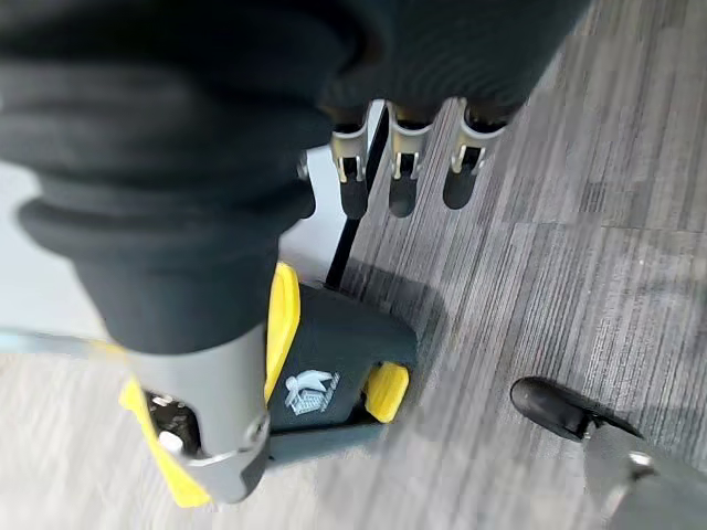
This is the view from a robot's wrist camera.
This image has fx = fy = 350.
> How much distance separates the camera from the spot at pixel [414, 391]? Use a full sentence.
Measured from the camera, the spot at pixel [414, 391] is 0.713 metres away.
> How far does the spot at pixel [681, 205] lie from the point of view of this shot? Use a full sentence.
The range from the camera to the spot at pixel [681, 205] is 0.536 metres.
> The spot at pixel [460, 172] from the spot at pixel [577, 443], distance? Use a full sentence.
The distance of the spot at pixel [460, 172] from the spot at pixel [577, 443] is about 0.589 metres.
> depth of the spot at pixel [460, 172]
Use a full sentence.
The estimated depth of the spot at pixel [460, 172] from the camera is 0.146 metres.
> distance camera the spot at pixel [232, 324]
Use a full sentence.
Relative to the camera, the spot at pixel [232, 324] sits at a depth of 0.065 metres.
